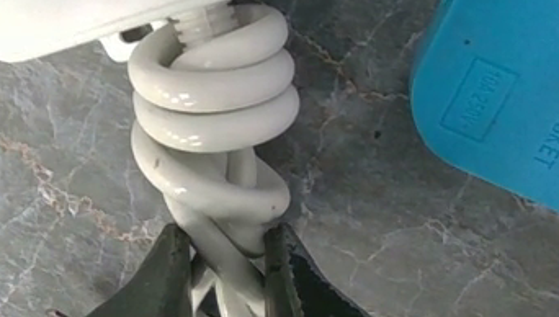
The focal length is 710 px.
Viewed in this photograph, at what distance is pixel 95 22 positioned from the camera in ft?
0.388

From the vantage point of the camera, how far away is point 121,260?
0.174 meters

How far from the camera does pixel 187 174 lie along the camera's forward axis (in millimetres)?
133

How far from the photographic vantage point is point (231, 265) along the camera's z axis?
0.139 m

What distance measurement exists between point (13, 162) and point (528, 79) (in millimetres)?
117

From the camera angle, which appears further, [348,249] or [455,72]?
[348,249]

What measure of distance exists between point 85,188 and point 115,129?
0.059ft

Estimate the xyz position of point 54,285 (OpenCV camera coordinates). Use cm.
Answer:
(-5.8, 3.3, 18.0)

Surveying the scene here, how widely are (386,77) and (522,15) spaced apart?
3.2 centimetres

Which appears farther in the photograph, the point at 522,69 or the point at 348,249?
the point at 348,249

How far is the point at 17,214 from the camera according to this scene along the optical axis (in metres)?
0.173

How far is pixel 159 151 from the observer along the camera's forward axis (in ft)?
0.442

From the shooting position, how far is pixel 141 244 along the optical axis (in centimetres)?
17.1

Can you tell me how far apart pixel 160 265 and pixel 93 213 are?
6.0 cm

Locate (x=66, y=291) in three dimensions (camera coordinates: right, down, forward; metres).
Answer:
(-0.055, 0.035, 0.180)

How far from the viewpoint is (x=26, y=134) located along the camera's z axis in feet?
0.539

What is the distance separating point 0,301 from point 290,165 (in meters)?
0.089

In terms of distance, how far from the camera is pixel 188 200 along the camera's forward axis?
0.133 metres

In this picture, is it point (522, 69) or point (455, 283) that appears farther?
point (455, 283)

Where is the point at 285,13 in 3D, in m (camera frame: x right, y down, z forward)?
(0.001, -0.029, 0.145)
